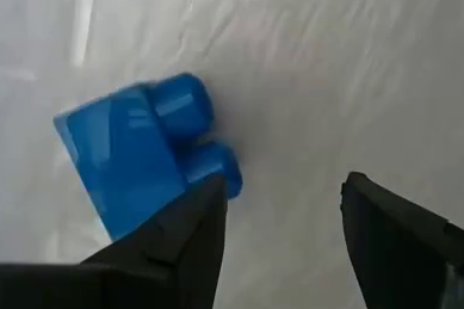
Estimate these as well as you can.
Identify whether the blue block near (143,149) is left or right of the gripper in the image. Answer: Left
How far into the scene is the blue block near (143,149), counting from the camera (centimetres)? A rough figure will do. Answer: About 15 centimeters
